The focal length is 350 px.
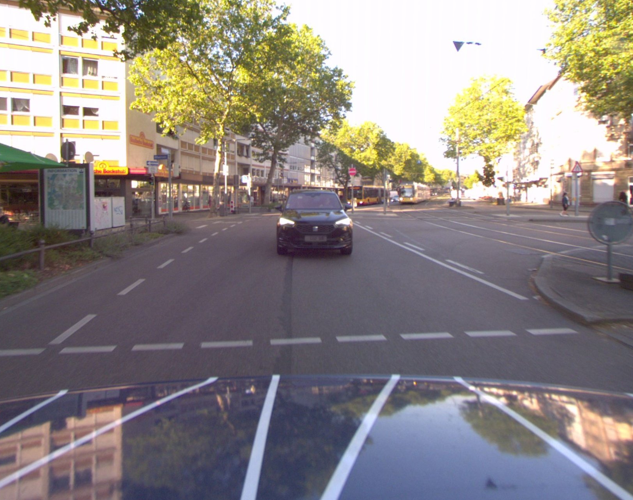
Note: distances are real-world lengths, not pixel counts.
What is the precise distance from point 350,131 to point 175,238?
60.7 metres

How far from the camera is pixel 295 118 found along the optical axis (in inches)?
1662

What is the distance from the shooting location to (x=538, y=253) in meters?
10.6

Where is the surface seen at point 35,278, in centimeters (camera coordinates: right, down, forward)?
(-506, 53, 595)

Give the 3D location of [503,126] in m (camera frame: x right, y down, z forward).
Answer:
(23.03, -15.67, 45.53)

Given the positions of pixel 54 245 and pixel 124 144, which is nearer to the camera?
pixel 54 245

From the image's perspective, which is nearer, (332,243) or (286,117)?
(332,243)

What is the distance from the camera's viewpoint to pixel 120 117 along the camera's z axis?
2268cm

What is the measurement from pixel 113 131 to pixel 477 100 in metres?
48.6

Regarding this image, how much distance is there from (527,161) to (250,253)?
67202 millimetres

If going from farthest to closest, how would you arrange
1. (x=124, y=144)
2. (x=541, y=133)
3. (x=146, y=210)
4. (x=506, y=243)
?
(x=541, y=133)
(x=146, y=210)
(x=124, y=144)
(x=506, y=243)

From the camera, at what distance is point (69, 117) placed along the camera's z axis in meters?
21.6

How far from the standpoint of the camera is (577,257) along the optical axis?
32.8 feet

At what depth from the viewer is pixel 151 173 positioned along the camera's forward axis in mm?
20828

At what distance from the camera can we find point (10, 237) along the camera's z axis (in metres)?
6.91

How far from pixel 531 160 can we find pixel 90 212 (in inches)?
2650

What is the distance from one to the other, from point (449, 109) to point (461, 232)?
45518 mm

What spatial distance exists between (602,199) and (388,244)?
126 ft

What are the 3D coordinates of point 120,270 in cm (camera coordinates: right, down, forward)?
(-443, 47, 764)

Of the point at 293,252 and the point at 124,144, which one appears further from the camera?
the point at 124,144

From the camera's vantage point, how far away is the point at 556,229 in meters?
17.0

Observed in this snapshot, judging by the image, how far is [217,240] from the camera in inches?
495

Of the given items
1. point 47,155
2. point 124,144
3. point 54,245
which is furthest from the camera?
point 124,144
